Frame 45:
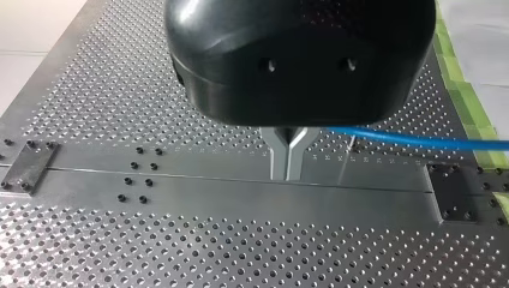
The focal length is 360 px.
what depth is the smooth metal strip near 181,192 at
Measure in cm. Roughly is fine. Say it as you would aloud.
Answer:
Fifty-three centimetres.
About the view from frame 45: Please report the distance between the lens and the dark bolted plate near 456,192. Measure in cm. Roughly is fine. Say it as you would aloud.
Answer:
Fifty-three centimetres.
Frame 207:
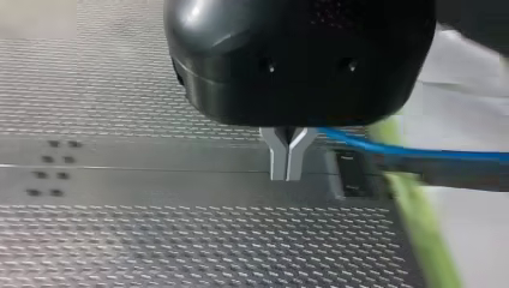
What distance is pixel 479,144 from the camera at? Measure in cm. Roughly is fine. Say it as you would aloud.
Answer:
Seventy centimetres.
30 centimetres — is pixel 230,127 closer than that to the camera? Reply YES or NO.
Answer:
NO.
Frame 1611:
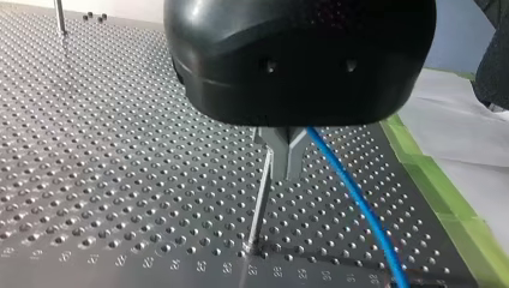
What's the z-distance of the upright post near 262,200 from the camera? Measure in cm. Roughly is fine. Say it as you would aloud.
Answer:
Twenty-eight centimetres.
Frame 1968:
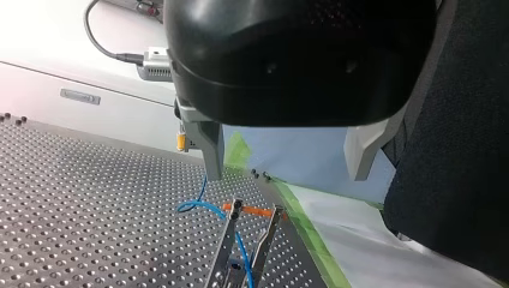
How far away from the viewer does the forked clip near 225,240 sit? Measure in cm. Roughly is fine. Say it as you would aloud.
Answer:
Twenty-one centimetres.
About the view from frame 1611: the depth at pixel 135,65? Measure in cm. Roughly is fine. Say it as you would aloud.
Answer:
Sixty centimetres.
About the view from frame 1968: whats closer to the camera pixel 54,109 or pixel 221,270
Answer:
Pixel 221,270.
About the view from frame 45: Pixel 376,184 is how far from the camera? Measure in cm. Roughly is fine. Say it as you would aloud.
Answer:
Fifty-four centimetres.
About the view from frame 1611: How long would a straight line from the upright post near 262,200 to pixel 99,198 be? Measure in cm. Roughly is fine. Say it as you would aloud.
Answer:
Sixteen centimetres.
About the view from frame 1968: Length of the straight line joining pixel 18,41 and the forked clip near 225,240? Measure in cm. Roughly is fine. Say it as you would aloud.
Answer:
One hundred twenty-two centimetres.
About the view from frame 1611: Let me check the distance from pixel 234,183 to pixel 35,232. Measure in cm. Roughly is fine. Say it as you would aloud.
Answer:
Eighteen centimetres.
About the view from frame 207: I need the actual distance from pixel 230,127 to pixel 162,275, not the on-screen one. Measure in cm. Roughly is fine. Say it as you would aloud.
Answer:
Twenty-eight centimetres.
